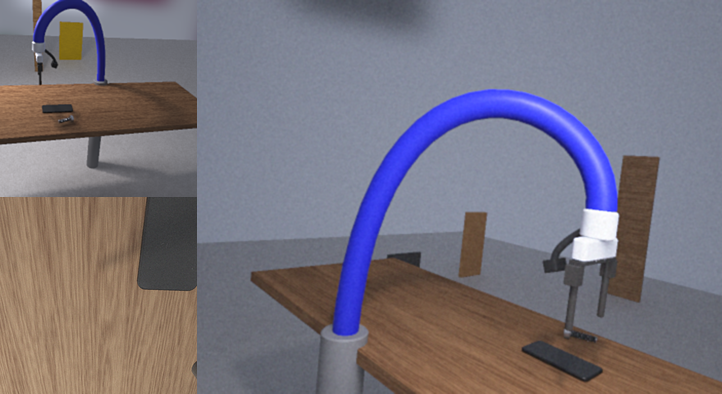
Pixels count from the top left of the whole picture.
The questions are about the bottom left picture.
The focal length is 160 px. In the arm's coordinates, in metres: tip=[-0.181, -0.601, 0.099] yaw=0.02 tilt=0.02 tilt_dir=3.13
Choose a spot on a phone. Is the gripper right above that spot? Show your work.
Phone: pixel (169, 244)
Where the gripper would land: (97, 292)
Offset right in the picture ~ 0.081 m
Offset up in the picture ~ 0.056 m
Picture right, in the arm's axes = (cos(yaw), sin(yaw)) = (cos(0.02), sin(0.02)) = (1.000, 0.020)
Picture up, in the arm's axes = (-sin(yaw), cos(yaw)) = (-0.020, 1.000)
Move = offset right * picture right + offset up * picture up = 0.081 * (1.000, 0.020) + 0.056 * (-0.020, 1.000) = (0.080, 0.058) m
New position = tip + move = (-0.181, -0.601) + (0.080, 0.058) = (-0.101, -0.543) m
Length of the move = sqrt(0.080**2 + 0.058**2) = 0.099 m
Lined up (within 0.02 m)? 0.099 >= 0.02, so no
